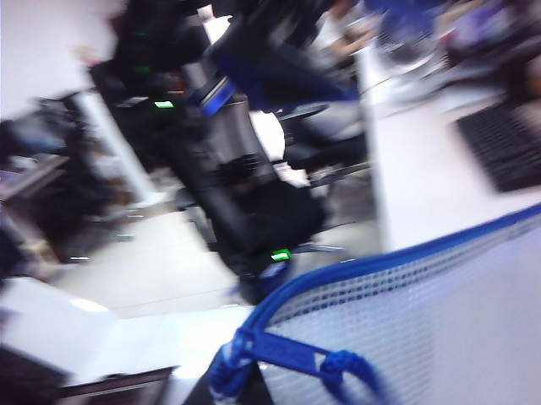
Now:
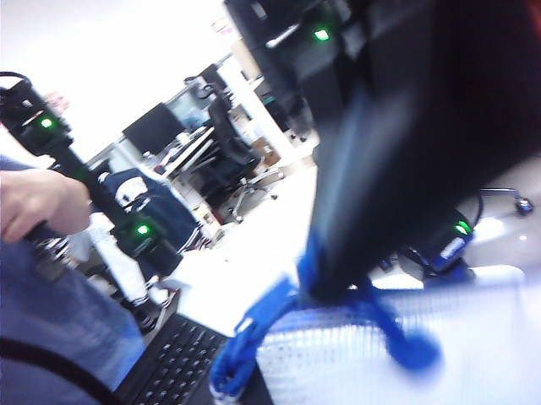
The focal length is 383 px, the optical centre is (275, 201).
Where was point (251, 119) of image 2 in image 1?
[114, 155]
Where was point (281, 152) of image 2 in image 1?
[143, 193]
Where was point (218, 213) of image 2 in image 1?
[60, 251]
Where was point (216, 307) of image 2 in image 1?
[45, 339]
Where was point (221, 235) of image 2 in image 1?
[61, 275]
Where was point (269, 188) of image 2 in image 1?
[124, 229]
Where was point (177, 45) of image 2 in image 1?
[40, 64]
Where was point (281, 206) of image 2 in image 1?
[135, 248]
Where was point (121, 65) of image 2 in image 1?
out of view
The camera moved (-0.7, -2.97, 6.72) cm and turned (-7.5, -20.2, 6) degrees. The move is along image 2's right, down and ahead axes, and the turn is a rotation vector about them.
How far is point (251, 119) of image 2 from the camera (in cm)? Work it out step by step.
Match in image 1: (114, 155)
Lens distortion: small
With the camera's turn undone = (114, 155) rotated by (7.5, 20.2, -6) degrees = (250, 118)
Disparity in x = 250 − 251 = -1 px, too small to triangulate
Depth by eye ≈ 374.7 cm
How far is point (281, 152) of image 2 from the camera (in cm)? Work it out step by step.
Match in image 1: (143, 193)
Lens distortion: small
With the camera's turn undone = (143, 193) rotated by (7.5, 20.2, -6) degrees = (280, 150)
Disparity in y = 150 − 152 = -2 px, too small to triangulate
Depth by eye ≈ 374.3 cm
